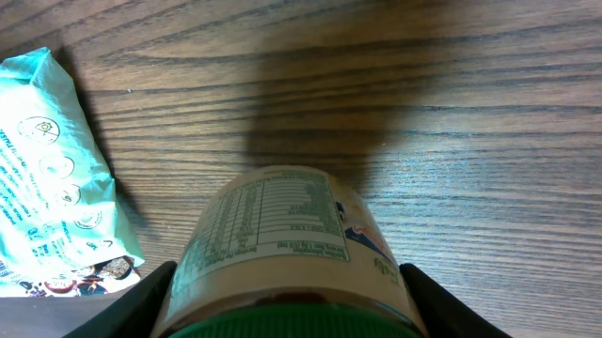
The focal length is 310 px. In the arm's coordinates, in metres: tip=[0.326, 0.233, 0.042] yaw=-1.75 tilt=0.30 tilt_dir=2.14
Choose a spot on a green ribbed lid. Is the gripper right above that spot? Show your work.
Green ribbed lid: at (268, 320)
Where the gripper would land: (323, 183)
Gap right in the image ≈ 0.001 m
Gap up in the image ≈ 0.028 m (measured parallel to the ground, though from here the point appears below the landing spot)
Image right, in the arm's axes = (cos(yaw), sin(yaw)) = (cos(-1.75), sin(-1.75)) = (-0.178, -0.984)
Image up, in the arm's axes = (-sin(yaw), cos(yaw)) = (0.984, -0.178)
Move = gap right · image right + gap up · image up = 0.001 · (-0.178, -0.984) + 0.028 · (0.984, -0.178) = (0.027, -0.006) m
Target = tip + move = (0.326, 0.233) + (0.027, -0.006) = (0.353, 0.227) m
Length of the move = √(0.027² + (-0.006)²) = 0.028 m
Lined up (within 0.02 m)? 0.028 ≥ 0.02, so no
